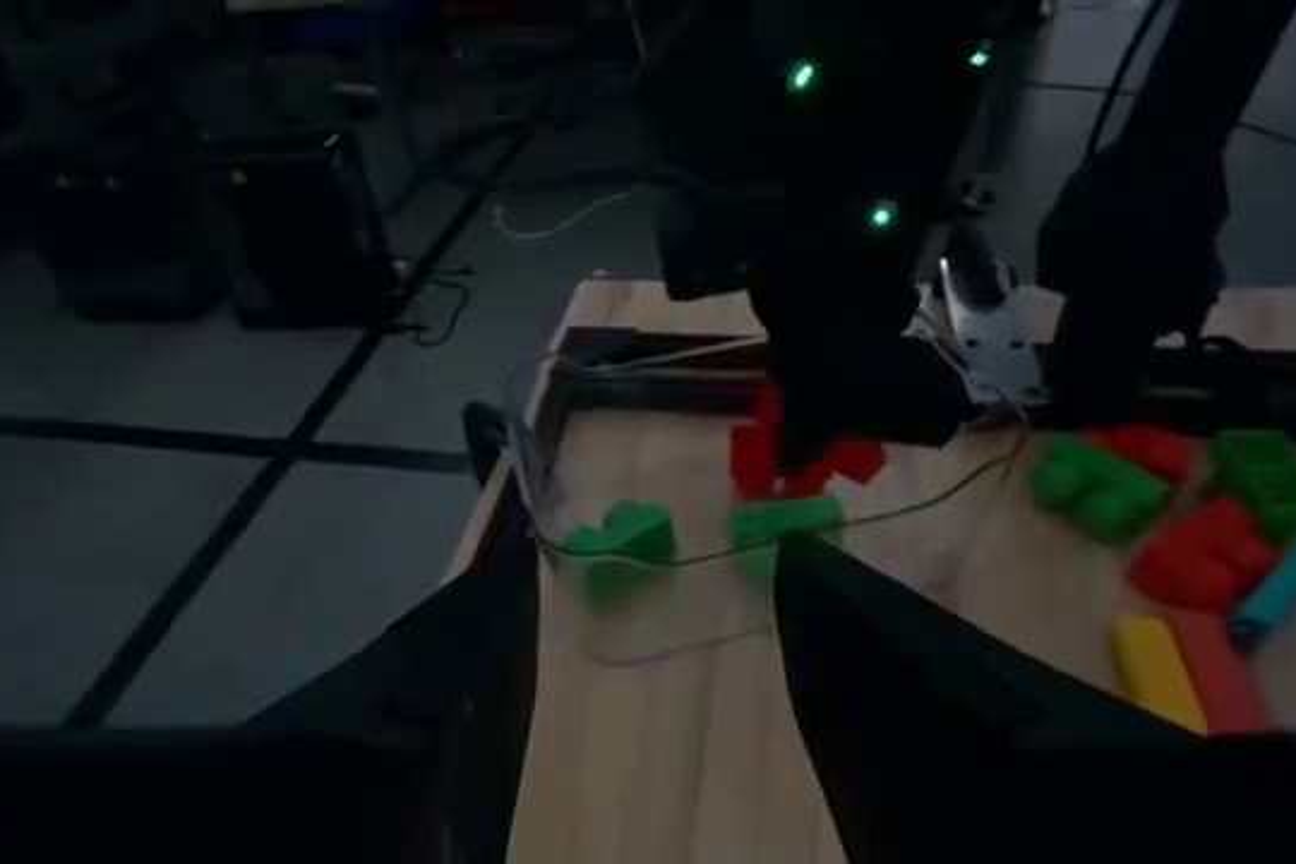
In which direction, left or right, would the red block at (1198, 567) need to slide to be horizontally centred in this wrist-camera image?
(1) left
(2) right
1
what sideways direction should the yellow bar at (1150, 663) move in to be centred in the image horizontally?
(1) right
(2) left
2
